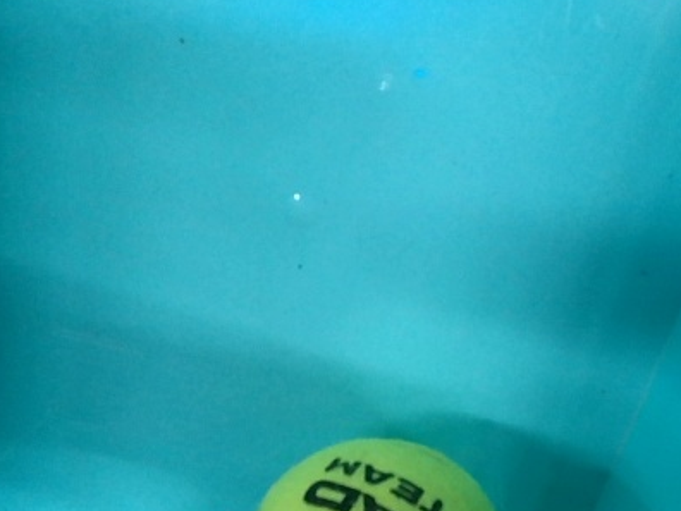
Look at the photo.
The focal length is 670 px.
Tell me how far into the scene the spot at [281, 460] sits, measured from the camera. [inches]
8.2 inches
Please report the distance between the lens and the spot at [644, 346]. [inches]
7.1 inches
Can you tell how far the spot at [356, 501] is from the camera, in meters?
0.136 meters
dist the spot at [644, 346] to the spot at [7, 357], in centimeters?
18.9 centimeters
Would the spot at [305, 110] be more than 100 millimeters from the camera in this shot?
yep
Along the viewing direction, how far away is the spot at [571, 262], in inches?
7.0 inches
